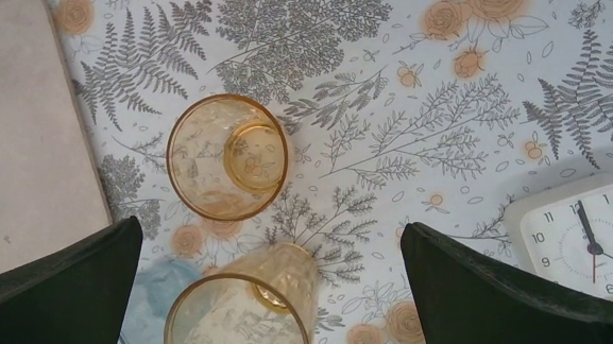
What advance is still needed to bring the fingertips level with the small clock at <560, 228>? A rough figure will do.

roughly 0.08 m

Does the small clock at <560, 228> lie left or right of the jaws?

right

